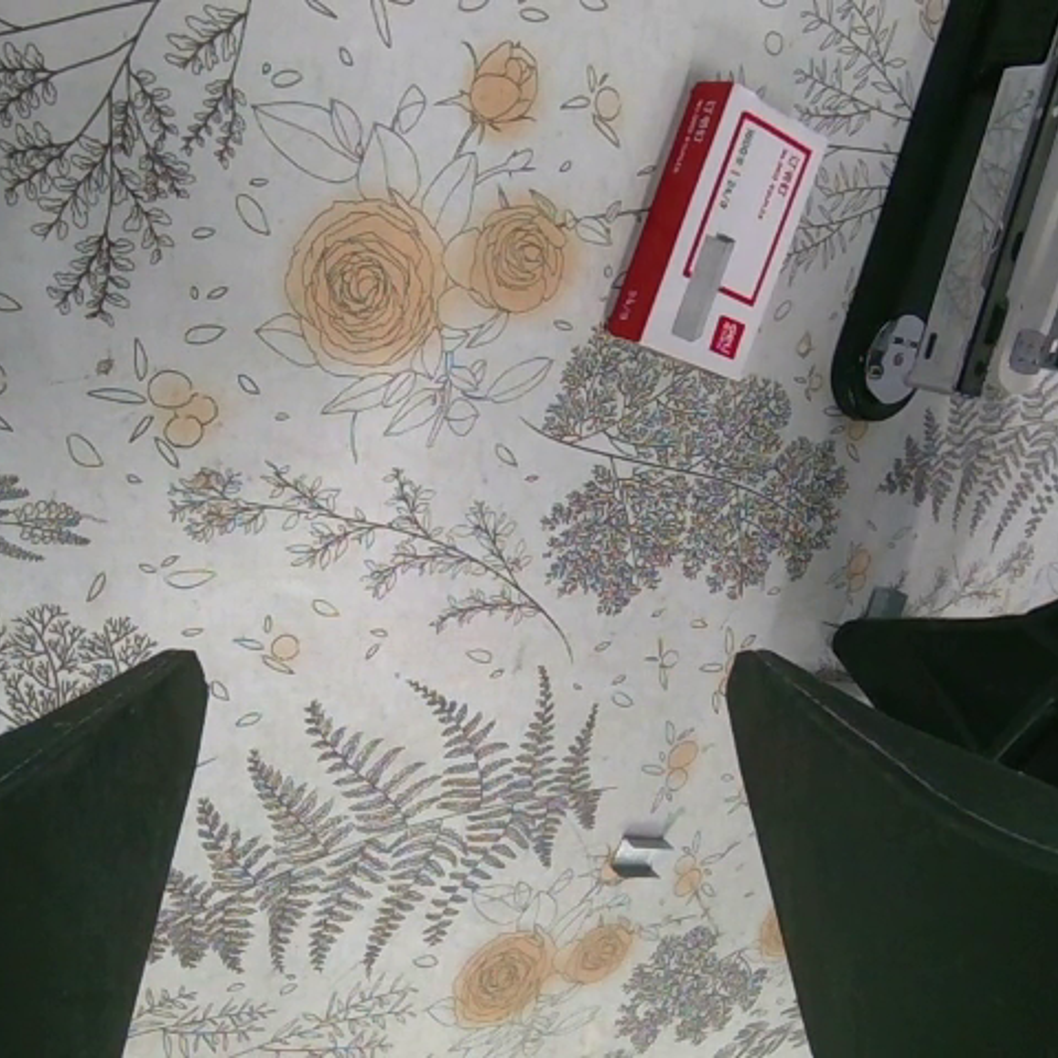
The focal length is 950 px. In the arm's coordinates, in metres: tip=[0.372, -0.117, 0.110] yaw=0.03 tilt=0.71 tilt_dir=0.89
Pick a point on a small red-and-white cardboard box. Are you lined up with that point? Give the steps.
Small red-and-white cardboard box: at (743, 155)
Where the gripper would land if lowered straight down: (280, 494)
Error right in the picture ≈ 0.120 m
Error up in the picture ≈ 0.077 m
Picture right, in the arm's axes = (cos(yaw), sin(yaw)) = (cos(0.03), sin(0.03)) = (1.000, 0.030)
Picture up, in the arm's axes = (-sin(yaw), cos(yaw)) = (-0.030, 1.000)
Move = error right * picture right + error up * picture up = 0.120 * (1.000, 0.030) + 0.077 * (-0.030, 1.000) = (0.118, 0.081) m
New position = tip + move = (0.372, -0.117) + (0.118, 0.081) = (0.490, -0.036) m
Length of the move = sqrt(0.118^2 + 0.081^2) = 0.143 m
Lined up (within 0.02 m)? 0.143 >= 0.02, so no
